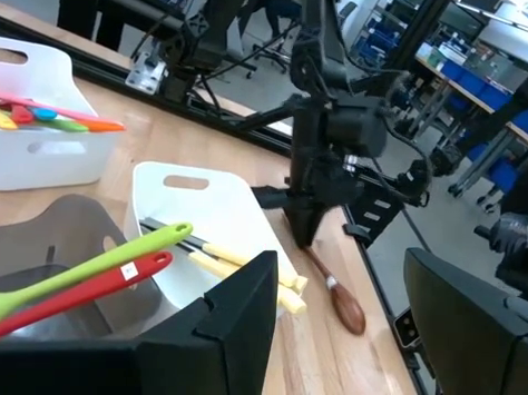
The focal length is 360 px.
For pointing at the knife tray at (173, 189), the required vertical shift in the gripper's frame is down.
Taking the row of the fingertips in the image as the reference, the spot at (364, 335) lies below it.
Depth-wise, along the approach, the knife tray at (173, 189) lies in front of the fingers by 32.4 centimeters.
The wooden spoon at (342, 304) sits 48.1 centimeters from the camera.
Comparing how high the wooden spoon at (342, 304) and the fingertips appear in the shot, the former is lower.
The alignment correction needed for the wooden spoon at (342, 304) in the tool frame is 3.9 centimeters right and 24.2 centimeters down.
